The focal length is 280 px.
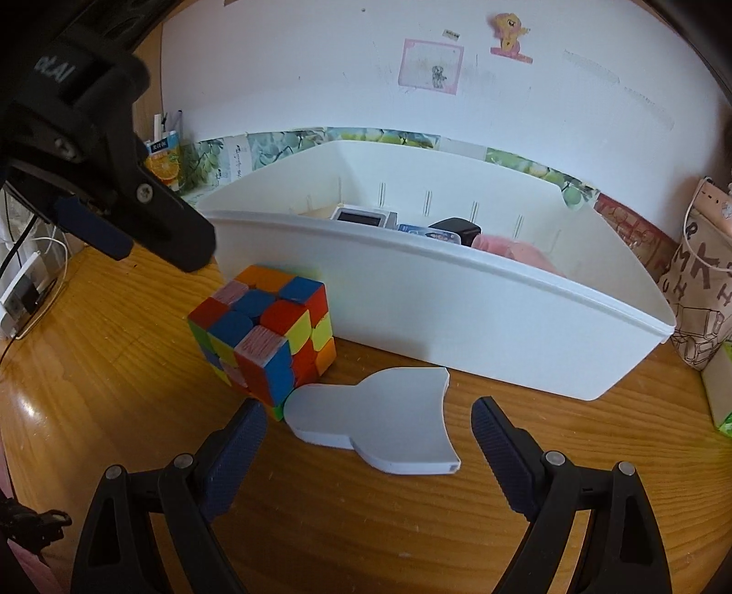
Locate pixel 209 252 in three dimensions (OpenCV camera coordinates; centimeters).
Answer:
(-5.2, -2.3, 7.9)

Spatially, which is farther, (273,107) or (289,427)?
(273,107)

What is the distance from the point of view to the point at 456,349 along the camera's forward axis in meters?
0.154

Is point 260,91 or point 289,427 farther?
point 260,91

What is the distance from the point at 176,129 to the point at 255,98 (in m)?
0.226

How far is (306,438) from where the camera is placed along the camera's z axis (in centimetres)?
13.1

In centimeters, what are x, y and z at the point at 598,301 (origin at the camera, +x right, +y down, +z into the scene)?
(10.4, -1.0, 9.7)

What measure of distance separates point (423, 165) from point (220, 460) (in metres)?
0.335

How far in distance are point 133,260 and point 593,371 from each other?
0.469m

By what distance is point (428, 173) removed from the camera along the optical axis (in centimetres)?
29.6

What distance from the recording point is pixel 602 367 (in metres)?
0.123

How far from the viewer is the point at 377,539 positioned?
0.333 ft

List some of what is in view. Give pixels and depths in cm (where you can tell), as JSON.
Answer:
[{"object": "patterned bag", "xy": [700, 292]}, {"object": "multicoloured puzzle cube", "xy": [263, 333], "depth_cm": 11.5}, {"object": "white bin", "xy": [481, 329], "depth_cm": 13.7}]

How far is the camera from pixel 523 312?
12.0 centimetres

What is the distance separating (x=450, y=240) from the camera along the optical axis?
0.734 ft

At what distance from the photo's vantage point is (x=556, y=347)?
0.127 metres

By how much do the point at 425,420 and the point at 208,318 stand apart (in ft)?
0.369

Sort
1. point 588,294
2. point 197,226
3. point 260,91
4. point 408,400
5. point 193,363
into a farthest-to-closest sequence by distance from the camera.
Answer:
1. point 260,91
2. point 193,363
3. point 408,400
4. point 588,294
5. point 197,226
